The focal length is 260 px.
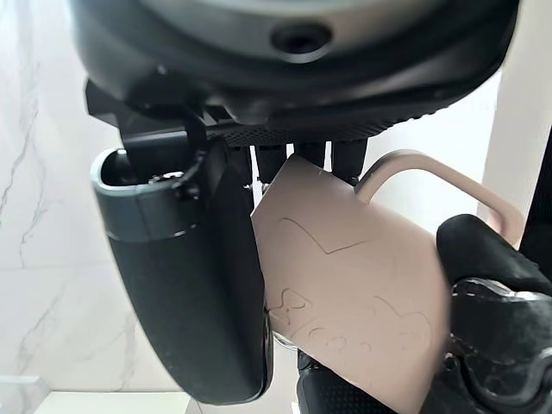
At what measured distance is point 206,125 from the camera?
6.3cm

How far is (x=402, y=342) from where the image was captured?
10.0 cm

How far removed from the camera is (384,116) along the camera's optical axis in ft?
0.214

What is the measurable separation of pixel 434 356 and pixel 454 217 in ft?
0.179

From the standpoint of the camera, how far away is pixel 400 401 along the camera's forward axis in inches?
3.91

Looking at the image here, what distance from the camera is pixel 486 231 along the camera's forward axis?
0.098 meters

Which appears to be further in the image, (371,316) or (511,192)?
(511,192)

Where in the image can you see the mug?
[346, 285]

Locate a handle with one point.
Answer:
(438, 169)

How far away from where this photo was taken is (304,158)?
4.30 inches

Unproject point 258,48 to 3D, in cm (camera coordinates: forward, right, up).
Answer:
(4.6, -0.3, 2.9)

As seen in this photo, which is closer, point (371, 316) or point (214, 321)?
point (214, 321)

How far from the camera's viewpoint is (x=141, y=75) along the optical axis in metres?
0.048

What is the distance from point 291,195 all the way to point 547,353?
89 mm

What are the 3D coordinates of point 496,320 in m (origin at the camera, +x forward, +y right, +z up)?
(0.083, 0.070, -0.033)

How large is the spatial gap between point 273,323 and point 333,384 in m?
0.041

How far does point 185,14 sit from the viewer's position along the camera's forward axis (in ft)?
0.138

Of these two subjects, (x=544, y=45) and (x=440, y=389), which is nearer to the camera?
(x=440, y=389)

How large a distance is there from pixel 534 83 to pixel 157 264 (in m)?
0.265
